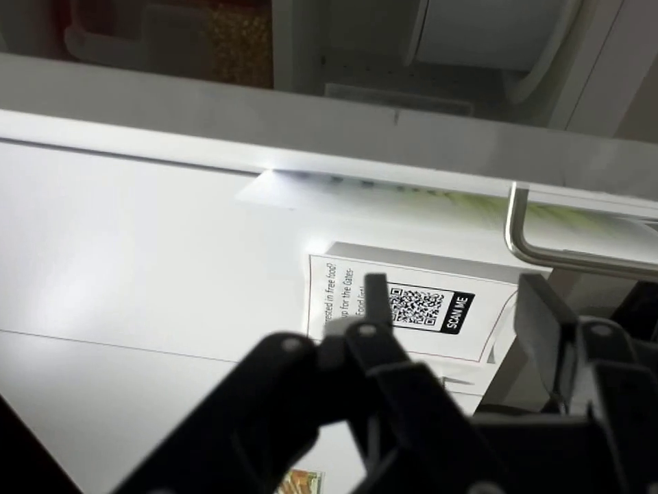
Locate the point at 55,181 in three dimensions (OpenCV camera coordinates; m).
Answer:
(-0.319, -0.077, 0.610)

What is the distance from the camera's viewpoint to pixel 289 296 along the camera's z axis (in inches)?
27.56

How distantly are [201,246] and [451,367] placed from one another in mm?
401

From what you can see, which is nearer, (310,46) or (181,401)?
(310,46)

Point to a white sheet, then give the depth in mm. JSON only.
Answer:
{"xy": [426, 313], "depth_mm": 665}

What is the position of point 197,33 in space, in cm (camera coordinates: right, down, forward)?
(-12.6, -20.6, 49.5)

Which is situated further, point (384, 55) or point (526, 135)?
point (384, 55)

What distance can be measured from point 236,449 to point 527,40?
1.629ft

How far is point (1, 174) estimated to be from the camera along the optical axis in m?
0.612

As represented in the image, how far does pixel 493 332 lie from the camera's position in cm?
68.0

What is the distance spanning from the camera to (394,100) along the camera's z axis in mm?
645

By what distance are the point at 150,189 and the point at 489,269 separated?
0.418 meters

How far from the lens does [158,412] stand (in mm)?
987

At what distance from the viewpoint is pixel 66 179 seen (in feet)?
1.983

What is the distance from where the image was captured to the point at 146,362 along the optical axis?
866 millimetres

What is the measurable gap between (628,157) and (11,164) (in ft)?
2.104

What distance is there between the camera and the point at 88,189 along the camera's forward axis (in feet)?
2.008

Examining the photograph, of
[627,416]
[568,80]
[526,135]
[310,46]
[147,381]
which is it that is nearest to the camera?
[627,416]
